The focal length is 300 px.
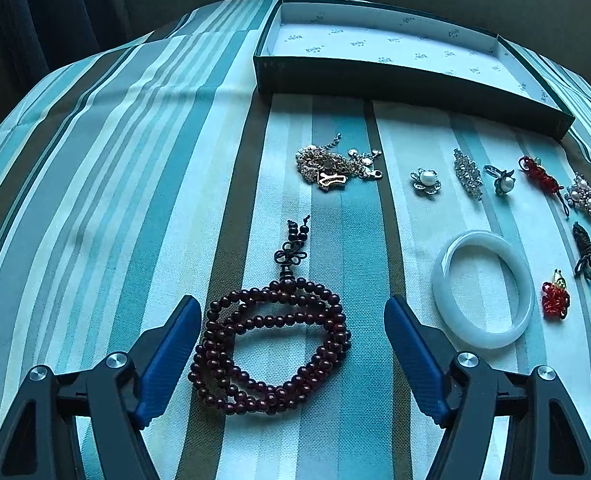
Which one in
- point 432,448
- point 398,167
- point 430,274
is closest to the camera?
point 432,448

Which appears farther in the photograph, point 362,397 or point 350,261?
point 350,261

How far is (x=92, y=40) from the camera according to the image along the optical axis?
1.645 feet

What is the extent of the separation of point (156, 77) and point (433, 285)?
0.310 m

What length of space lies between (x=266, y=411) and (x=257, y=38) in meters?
0.367

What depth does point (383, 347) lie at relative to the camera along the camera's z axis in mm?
129

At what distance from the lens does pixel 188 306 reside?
10.7 centimetres

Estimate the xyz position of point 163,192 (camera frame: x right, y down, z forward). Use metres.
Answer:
(-0.084, -0.030, 0.175)

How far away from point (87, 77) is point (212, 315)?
370mm

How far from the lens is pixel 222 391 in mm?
116

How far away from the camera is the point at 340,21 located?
1.055ft

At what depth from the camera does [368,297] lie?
0.142 m

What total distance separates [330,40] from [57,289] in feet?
1.169

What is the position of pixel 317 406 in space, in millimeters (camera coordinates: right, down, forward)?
(10, 73, 116)

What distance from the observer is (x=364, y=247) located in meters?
0.156

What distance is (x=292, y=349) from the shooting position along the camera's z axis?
0.425 ft

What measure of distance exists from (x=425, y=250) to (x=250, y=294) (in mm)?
97

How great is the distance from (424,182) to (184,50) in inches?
12.12

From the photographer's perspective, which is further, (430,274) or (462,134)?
(462,134)

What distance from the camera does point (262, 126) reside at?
0.206 m

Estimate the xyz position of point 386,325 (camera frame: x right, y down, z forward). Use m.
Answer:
(0.036, 0.034, 0.112)

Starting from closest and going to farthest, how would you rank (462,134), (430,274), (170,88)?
(430,274)
(462,134)
(170,88)

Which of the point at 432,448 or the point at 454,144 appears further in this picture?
the point at 454,144
